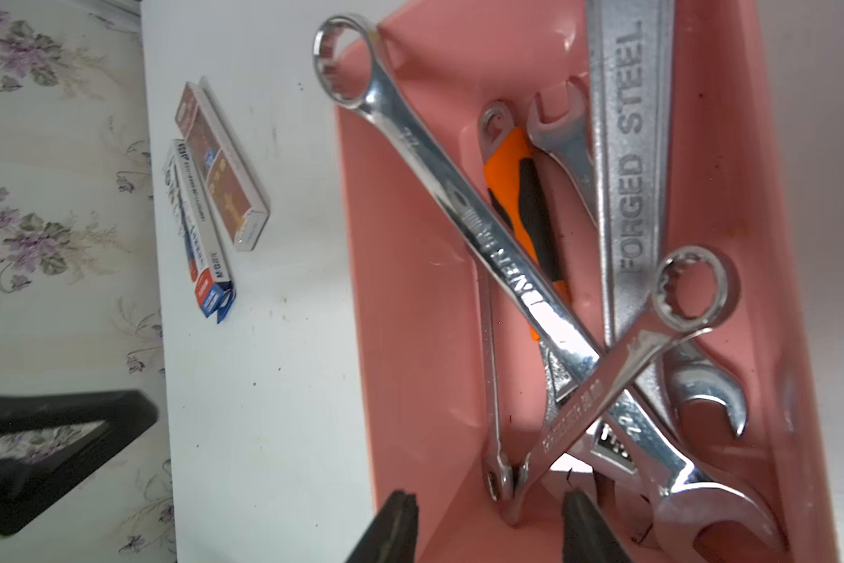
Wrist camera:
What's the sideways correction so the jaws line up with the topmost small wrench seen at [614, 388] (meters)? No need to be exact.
Centering the tool tip on the topmost small wrench seen at [614, 388] calls for a sideways translation of 0.05 m to the right.

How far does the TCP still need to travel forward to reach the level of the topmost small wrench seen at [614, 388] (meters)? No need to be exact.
Ignoring sideways offset, the topmost small wrench seen at [614, 388] is ahead of the fingertips along the gripper's axis by 0.05 m.

